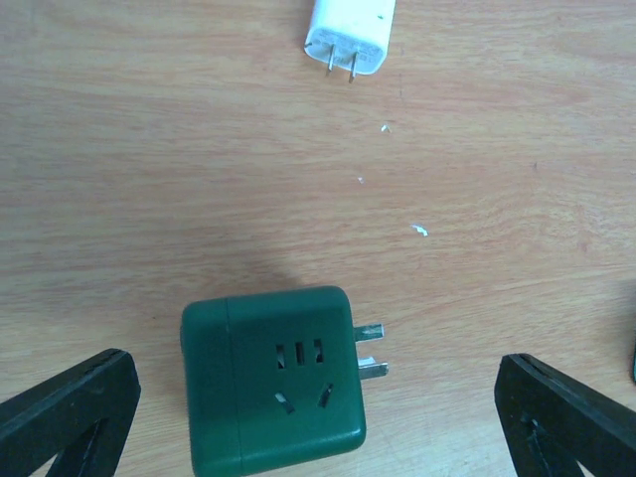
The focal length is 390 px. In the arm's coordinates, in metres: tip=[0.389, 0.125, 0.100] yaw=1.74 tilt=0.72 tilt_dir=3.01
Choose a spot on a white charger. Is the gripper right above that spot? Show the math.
White charger: at (348, 34)
Spot straight below the gripper: (291, 360)
Offset right in the picture ≈ 0.029 m
Offset up in the picture ≈ 0.153 m
Picture right, in the arm's axes = (cos(yaw), sin(yaw)) = (cos(1.74), sin(1.74)) = (-0.168, 0.986)
Picture up, in the arm's axes = (-sin(yaw), cos(yaw)) = (-0.986, -0.168)
Move = offset right * picture right + offset up * picture up = 0.029 * (-0.168, 0.986) + 0.153 * (-0.986, -0.168) = (-0.156, 0.003) m
New position = tip + move = (0.389, 0.125) + (-0.156, 0.003) = (0.233, 0.128) m
Length of the move = sqrt((-0.156)^2 + 0.003^2) = 0.156 m
Lined up (within 0.02 m)? 0.156 >= 0.02, so no
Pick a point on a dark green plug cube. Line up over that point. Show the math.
Dark green plug cube: at (273, 382)
Spot straight below the gripper: (291, 360)
Offset right in the picture ≈ -0.006 m
Offset up in the picture ≈ -0.007 m
Picture right, in the arm's axes = (cos(yaw), sin(yaw)) = (cos(1.74), sin(1.74)) = (-0.168, 0.986)
Picture up, in the arm's axes = (-sin(yaw), cos(yaw)) = (-0.986, -0.168)
Move = offset right * picture right + offset up * picture up = -0.006 * (-0.168, 0.986) + (-0.007) * (-0.986, -0.168) = (0.008, -0.005) m
New position = tip + move = (0.389, 0.125) + (0.008, -0.005) = (0.397, 0.120) m
Length of the move = sqrt(0.008^2 + (-0.005)^2) = 0.009 m
Lined up to begin with (within 0.02 m)? 0.009 < 0.02, so yes
